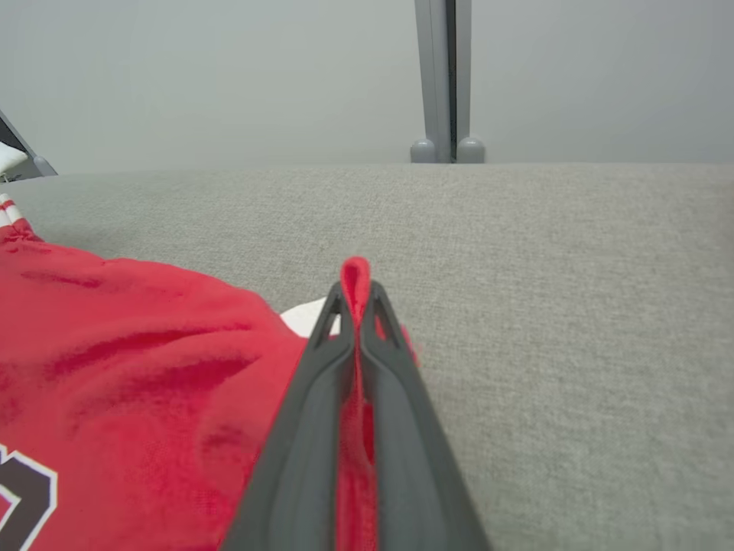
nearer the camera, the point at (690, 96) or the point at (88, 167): point at (690, 96)
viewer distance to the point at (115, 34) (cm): 60
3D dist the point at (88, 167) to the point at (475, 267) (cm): 104
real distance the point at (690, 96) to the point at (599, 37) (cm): 13
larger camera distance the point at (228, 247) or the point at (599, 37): point at (599, 37)
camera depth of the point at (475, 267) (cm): 20
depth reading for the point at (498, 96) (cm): 50
